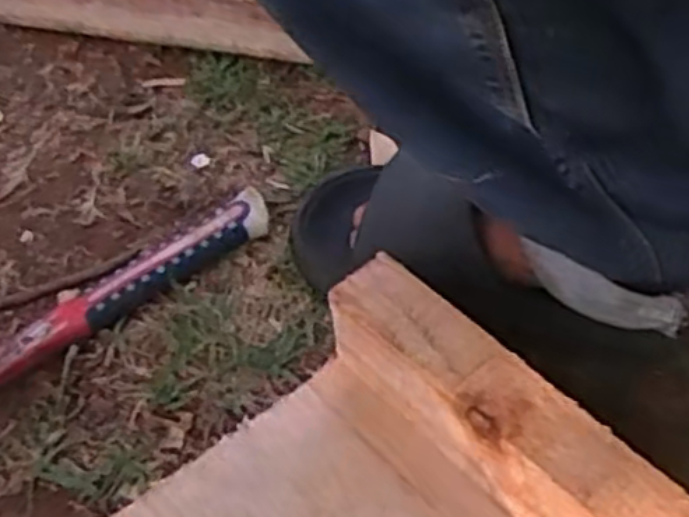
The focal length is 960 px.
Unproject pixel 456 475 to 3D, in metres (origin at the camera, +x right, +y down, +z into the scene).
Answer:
(0.055, 0.106, 0.466)

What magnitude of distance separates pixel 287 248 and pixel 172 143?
13.5 centimetres

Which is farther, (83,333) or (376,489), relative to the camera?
(83,333)

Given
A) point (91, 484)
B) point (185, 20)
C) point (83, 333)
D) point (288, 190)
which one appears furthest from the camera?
point (185, 20)

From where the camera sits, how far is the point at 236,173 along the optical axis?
0.661 meters

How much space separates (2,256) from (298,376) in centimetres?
22.0

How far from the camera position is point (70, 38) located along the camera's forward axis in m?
0.762

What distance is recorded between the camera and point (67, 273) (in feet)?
2.033

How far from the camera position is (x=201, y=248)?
59.7 cm

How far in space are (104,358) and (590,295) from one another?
28.3 cm

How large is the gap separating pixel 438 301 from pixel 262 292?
0.510 feet

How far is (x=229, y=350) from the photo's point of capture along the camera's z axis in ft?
1.853

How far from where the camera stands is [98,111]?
0.714 metres

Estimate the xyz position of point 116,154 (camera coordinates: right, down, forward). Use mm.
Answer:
(-161, -74, 680)

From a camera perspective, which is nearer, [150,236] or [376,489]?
[376,489]

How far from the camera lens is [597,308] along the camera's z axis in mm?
514

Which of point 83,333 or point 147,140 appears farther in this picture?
point 147,140

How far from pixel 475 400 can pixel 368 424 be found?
0.077m

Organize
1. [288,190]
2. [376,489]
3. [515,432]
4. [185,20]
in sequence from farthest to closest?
[185,20]
[288,190]
[376,489]
[515,432]

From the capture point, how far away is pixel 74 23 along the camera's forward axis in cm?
75.1

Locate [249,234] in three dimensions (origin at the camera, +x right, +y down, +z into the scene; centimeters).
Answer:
(-6.0, -1.6, 61.1)

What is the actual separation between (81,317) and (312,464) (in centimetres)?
18.3

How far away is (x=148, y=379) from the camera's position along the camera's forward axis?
21.96 inches
